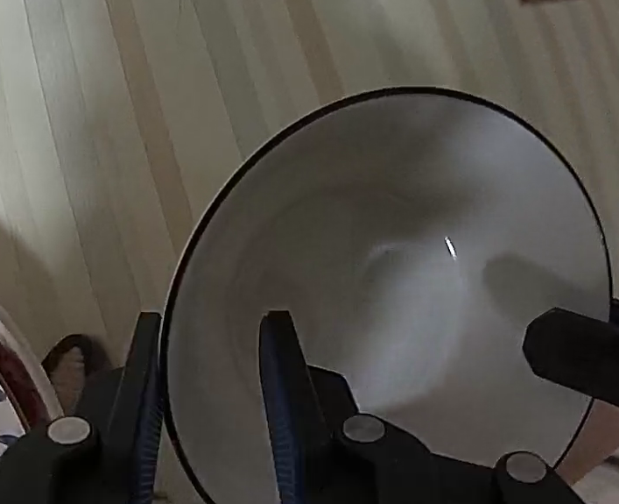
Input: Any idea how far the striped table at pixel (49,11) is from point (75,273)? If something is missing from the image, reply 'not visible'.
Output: 115 mm
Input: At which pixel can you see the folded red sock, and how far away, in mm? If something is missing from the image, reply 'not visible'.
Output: not visible
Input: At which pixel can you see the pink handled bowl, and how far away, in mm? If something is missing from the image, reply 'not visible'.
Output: not visible
